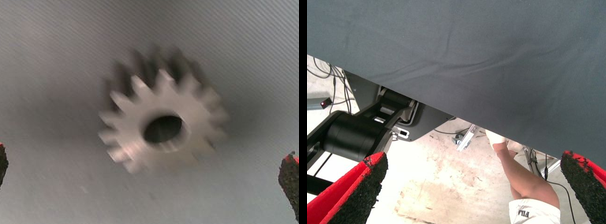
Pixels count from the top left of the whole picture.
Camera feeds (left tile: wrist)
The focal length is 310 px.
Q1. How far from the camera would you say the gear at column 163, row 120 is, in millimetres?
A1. 109 millimetres

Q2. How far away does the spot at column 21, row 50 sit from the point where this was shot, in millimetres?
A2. 107 millimetres

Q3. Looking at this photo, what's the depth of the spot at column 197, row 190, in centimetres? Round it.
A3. 16 centimetres

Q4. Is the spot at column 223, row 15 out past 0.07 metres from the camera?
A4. yes

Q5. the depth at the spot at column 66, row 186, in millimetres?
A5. 149 millimetres

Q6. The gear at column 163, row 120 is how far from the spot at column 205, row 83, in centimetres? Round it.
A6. 3 centimetres

